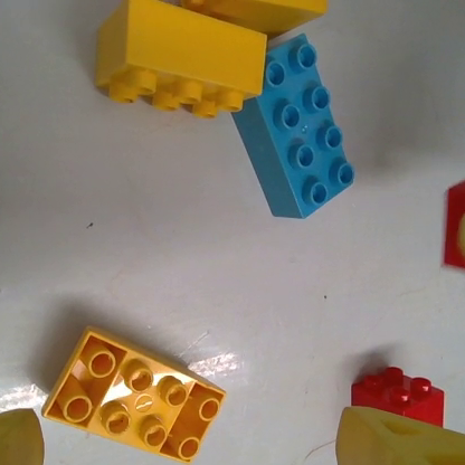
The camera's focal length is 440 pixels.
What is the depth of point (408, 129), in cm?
22.5
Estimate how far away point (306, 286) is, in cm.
20.8
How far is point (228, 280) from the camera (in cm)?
18.8
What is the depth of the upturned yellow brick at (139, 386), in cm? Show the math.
Actual size ≈ 3.2 cm
Endpoints: (119, 441), (151, 355)
Size in pixels = sqrt((151 - 119)^2 + (441 - 355)^2) = 92 px
Depth = focal length * actual size / size in pixels = 440 * 3.2 / 92 = 15.3 cm
